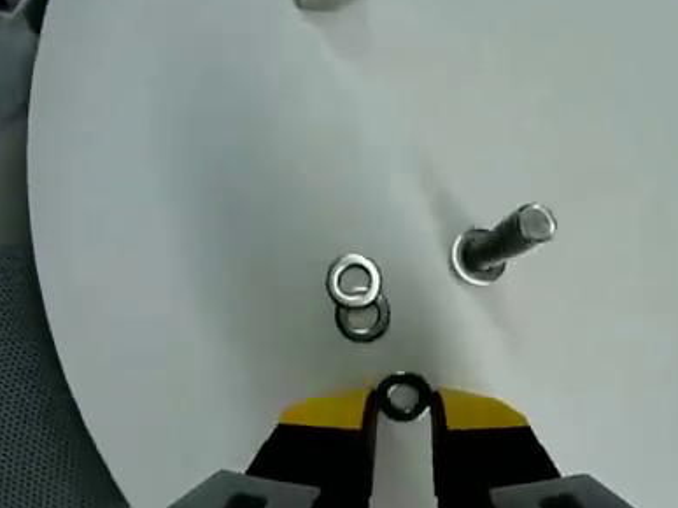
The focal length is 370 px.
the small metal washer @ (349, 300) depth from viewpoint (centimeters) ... 12.6
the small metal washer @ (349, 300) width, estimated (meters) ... 0.018
